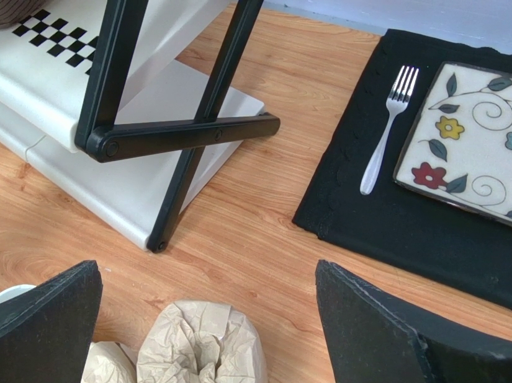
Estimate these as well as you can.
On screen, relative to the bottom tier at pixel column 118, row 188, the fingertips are lower.
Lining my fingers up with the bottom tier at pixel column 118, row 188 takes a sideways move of 11.3 cm left.
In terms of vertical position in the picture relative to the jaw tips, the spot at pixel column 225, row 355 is further down.
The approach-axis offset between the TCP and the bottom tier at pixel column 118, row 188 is 27.0 cm.
